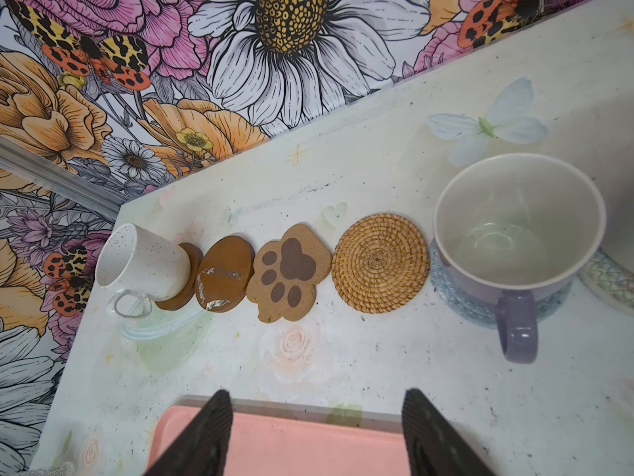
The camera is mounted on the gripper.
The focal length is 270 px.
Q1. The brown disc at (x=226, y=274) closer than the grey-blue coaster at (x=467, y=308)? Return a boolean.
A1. False

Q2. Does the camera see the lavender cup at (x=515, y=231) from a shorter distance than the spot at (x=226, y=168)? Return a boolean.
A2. True

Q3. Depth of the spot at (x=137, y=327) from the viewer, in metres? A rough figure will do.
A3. Somewhere near 0.45 m.

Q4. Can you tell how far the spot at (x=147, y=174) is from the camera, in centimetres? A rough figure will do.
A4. Looks like 63 cm.

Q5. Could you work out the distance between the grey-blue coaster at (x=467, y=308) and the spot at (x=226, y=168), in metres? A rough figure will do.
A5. Best guess: 0.45 m.

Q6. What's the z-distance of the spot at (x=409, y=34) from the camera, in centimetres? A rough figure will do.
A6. I'd say 36 cm.

